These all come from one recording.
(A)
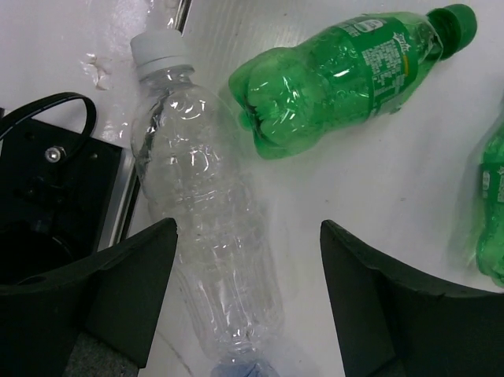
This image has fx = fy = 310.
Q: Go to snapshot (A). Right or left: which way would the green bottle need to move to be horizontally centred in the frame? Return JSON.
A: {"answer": "left"}
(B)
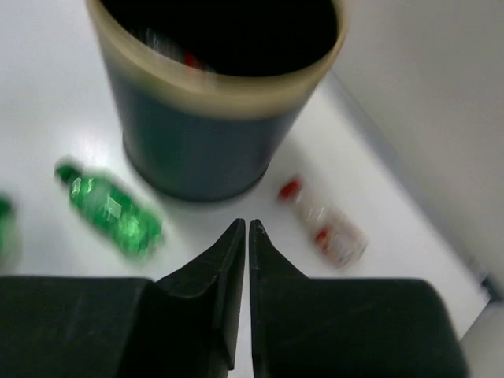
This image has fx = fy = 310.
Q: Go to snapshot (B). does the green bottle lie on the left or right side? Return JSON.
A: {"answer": "left"}
